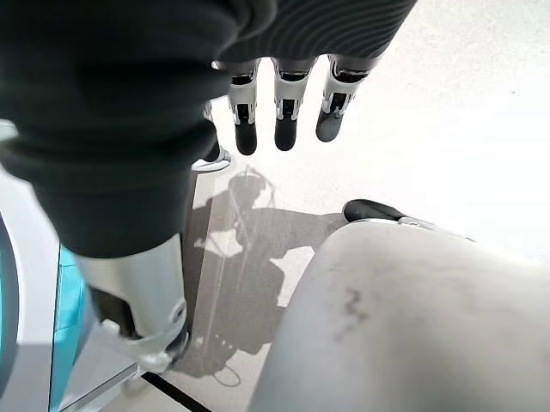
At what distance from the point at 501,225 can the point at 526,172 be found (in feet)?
0.348

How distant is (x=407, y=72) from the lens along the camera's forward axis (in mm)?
557

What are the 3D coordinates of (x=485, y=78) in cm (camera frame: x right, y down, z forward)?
(41.2, -25.1, 50.3)

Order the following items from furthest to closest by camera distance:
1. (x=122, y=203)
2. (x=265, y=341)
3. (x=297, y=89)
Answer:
(x=265, y=341), (x=297, y=89), (x=122, y=203)

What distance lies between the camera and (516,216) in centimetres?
50.0

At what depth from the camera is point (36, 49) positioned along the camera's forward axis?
3.9cm

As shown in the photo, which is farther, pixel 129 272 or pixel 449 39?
pixel 449 39

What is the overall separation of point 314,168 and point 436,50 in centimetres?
34.3

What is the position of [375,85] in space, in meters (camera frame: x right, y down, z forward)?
(0.233, -0.274, 0.583)

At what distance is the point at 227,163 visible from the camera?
28.88 inches

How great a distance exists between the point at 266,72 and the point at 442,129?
0.445 m

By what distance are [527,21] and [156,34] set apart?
28.18 inches

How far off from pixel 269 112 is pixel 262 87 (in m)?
0.069

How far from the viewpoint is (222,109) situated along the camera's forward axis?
76.6 cm

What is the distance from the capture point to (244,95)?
132 mm

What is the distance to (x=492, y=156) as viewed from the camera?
1.669 feet

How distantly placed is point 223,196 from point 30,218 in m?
0.448

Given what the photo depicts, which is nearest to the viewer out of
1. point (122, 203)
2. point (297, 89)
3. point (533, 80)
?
point (122, 203)

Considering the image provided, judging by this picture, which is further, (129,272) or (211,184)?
(211,184)

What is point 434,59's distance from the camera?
21.07 inches

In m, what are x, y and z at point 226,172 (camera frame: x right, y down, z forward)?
(-0.129, -0.106, 0.764)

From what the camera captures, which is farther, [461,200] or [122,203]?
[461,200]

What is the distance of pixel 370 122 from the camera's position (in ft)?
1.952
